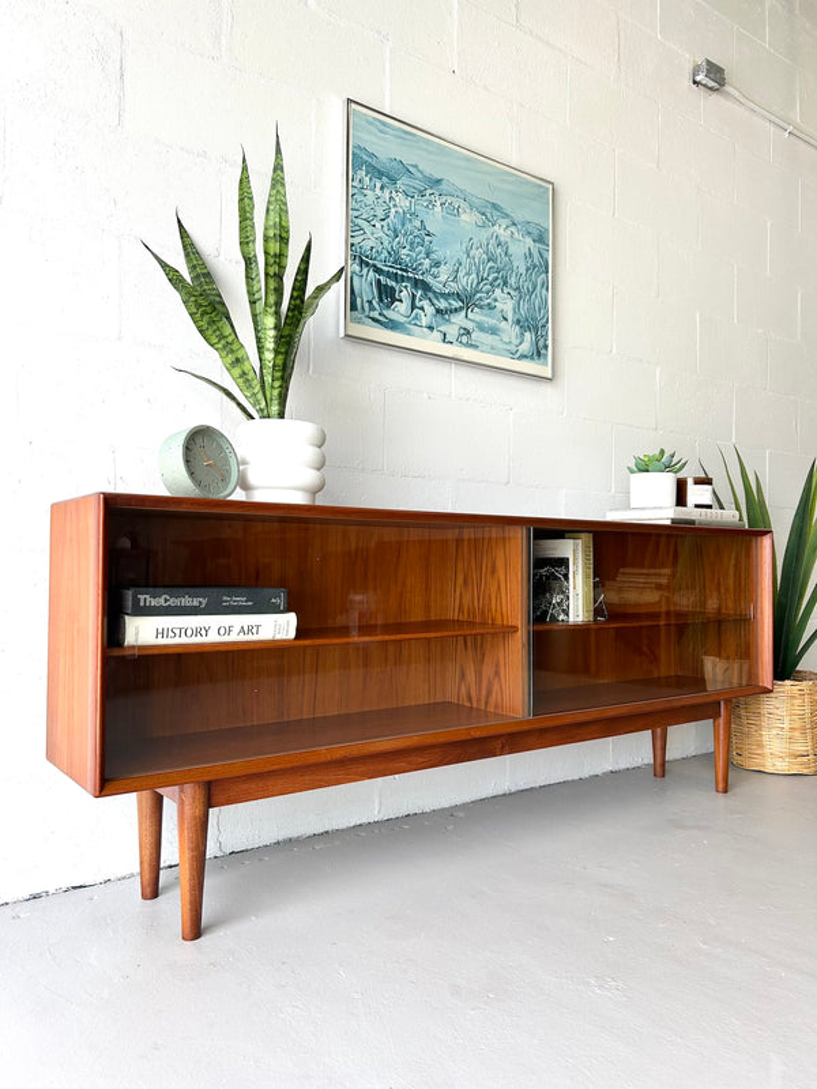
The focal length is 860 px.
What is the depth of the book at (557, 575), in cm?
208.6
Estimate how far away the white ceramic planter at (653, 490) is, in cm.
248.6
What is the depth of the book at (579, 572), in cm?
216.8
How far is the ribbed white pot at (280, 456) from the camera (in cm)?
172.5
